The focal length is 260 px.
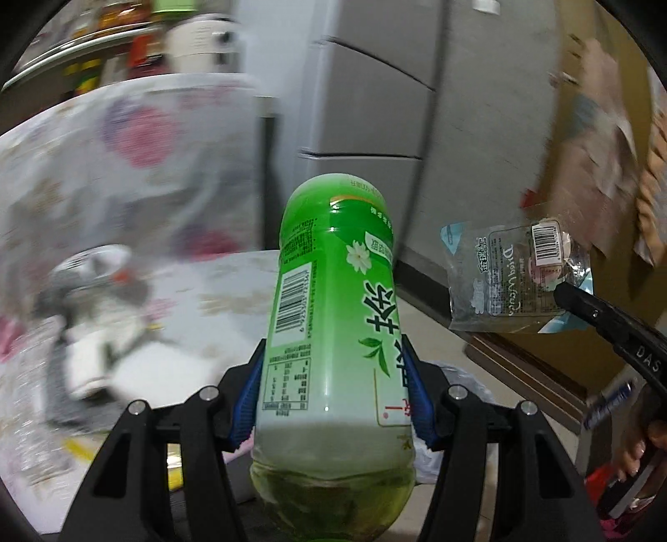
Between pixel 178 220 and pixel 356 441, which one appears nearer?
pixel 356 441

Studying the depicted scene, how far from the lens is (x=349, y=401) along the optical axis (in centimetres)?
7.4

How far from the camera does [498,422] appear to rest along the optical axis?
0.201 feet

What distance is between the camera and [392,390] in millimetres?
81

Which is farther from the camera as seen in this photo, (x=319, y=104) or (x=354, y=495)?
(x=319, y=104)

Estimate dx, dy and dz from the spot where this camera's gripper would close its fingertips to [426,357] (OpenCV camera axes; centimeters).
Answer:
(34.4, 24.5, 74.1)

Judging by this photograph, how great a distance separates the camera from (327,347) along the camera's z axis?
0.08 metres

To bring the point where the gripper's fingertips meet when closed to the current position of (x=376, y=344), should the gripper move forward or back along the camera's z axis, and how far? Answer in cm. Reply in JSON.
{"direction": "back", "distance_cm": 4.2}

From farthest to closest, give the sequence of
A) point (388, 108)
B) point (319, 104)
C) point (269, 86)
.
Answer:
point (388, 108)
point (269, 86)
point (319, 104)

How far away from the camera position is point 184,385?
0.19 m

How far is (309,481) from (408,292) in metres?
1.15

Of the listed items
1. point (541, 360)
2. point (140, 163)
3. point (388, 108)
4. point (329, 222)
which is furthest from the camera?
point (541, 360)

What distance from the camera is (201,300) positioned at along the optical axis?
330 millimetres

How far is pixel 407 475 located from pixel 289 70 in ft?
2.22

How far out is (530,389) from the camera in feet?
2.43

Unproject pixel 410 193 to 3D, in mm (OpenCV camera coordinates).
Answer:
(283, -321, 874)

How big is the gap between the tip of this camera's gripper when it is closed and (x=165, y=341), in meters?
0.24

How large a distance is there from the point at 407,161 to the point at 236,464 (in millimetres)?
865

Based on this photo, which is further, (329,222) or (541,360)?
(541,360)

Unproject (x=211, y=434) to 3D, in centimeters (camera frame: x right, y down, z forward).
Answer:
(-3.4, 4.2, 5.6)

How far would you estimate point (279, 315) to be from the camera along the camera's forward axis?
0.328 feet

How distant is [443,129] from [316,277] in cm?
97.1

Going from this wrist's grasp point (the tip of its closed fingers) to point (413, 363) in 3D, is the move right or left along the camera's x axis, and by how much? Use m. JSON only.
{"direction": "right", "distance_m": 0.031}

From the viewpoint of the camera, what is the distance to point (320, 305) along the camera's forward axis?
0.09 metres

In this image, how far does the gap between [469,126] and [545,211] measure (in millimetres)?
401

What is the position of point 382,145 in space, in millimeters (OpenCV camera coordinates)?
(133, -368, 621)

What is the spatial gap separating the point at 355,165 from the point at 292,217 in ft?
1.72
